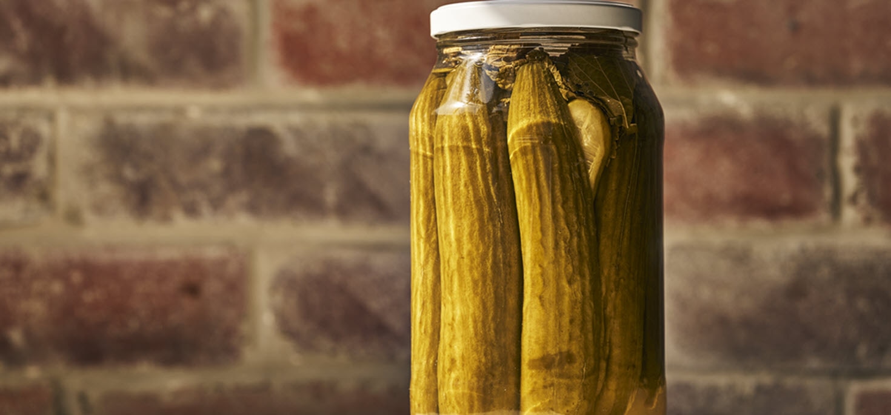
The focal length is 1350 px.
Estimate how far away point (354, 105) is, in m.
0.674
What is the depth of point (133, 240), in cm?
67.9
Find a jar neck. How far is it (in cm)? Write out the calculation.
Location: (543, 40)
Endpoints: (438, 38), (636, 42)
Size in the image = √((636 - 438)² + (42 - 38)²) = 198 px
True size ≈ 7.9 cm
Distance = focal length · true size / size in the image = 1350 · 7.9 / 198 = 53.9 cm
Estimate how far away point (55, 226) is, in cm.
68.1
